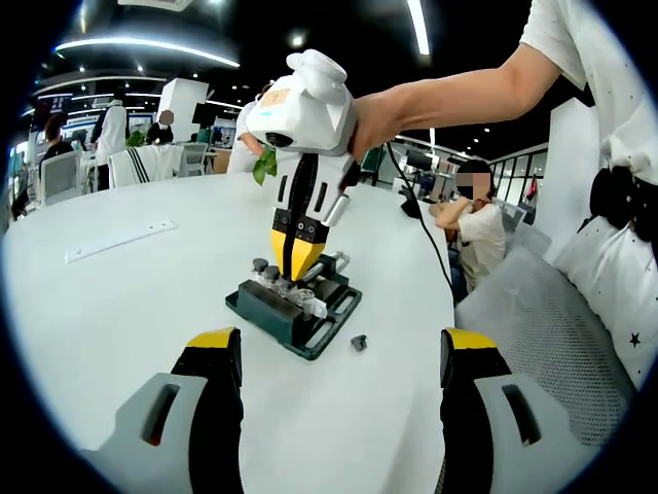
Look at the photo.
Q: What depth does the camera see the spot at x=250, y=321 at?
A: 23.2 cm
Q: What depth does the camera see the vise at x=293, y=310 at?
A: 20.8 cm
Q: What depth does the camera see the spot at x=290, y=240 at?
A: 21.8 cm
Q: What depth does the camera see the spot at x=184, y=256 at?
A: 31.1 cm
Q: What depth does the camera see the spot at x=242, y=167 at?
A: 141.0 cm
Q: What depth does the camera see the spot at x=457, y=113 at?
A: 18.0 cm
